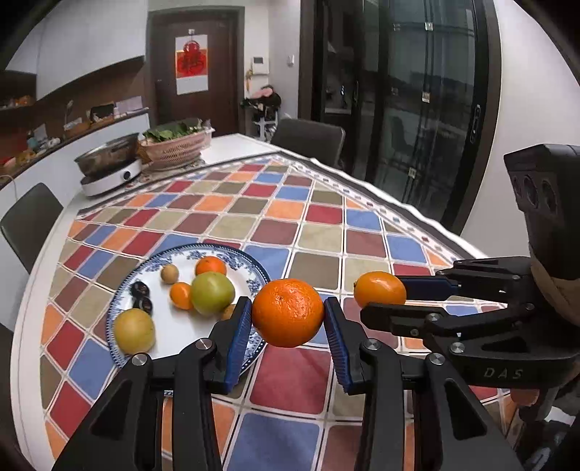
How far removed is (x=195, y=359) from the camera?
0.227ft

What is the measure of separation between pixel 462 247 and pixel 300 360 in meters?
0.376

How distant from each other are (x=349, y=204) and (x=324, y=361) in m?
0.333

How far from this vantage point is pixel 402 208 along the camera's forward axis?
44.6 cm

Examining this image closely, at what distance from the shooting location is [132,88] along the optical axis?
3.926ft

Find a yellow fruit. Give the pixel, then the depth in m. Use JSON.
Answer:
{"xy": [133, 330], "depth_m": 0.166}

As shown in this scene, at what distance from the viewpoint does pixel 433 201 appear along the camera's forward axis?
1120mm

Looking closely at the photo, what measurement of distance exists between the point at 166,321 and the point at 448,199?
137.4 centimetres

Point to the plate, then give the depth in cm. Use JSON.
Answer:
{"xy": [253, 263], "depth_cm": 28.3}

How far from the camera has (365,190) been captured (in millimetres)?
507

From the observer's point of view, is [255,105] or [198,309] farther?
[255,105]

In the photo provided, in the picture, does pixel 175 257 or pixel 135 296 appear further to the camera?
pixel 175 257

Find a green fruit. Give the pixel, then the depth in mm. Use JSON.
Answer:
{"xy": [212, 292], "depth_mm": 210}

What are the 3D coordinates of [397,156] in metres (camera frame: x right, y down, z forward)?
(0.709, -0.580, 1.229)

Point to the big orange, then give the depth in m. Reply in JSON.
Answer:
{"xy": [288, 312], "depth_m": 0.109}

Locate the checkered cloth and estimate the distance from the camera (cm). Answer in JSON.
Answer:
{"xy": [319, 235], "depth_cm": 35.9}

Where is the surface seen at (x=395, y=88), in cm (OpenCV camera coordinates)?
(67.1, -98.2, 100.9)

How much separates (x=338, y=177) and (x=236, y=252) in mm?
388

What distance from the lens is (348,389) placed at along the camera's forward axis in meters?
0.065

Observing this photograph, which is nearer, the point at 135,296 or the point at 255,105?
the point at 135,296

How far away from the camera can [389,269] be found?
0.300 metres

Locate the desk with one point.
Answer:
(90, 266)

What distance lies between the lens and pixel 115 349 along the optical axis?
17.1cm
